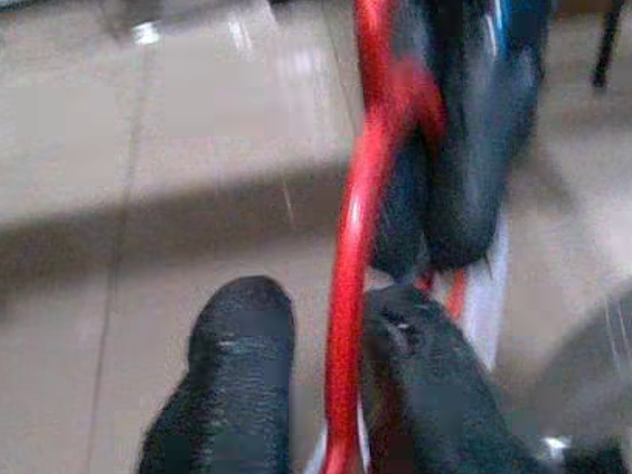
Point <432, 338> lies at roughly 75 mm from the camera.
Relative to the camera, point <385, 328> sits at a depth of 78 mm.
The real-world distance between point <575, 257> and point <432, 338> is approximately 1143 mm.
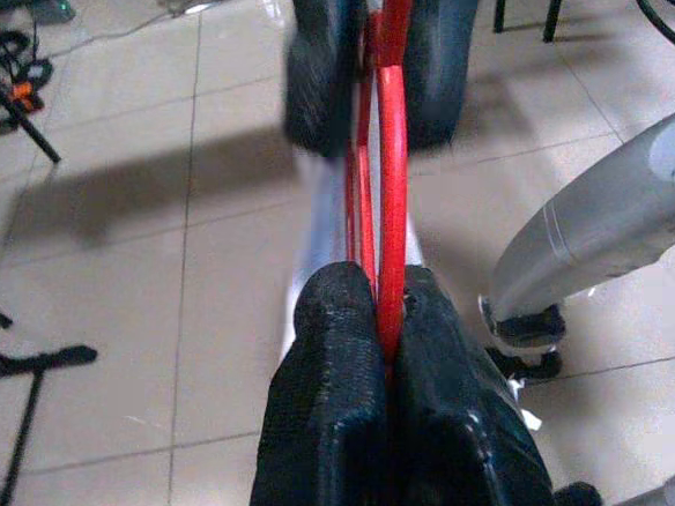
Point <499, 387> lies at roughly 64 mm from the camera.
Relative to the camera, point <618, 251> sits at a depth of 426 mm.
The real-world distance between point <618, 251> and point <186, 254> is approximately 958 mm.
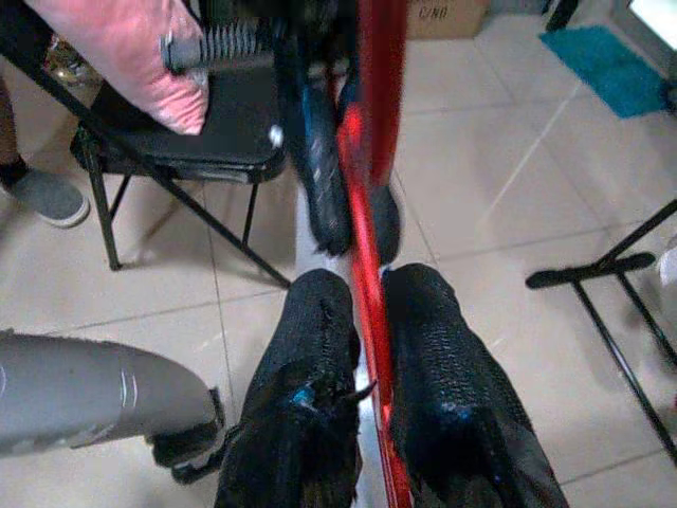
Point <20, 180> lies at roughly 1095 mm from the camera.
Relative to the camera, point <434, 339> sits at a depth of 68 mm.
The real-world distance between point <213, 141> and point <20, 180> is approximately 682 mm.
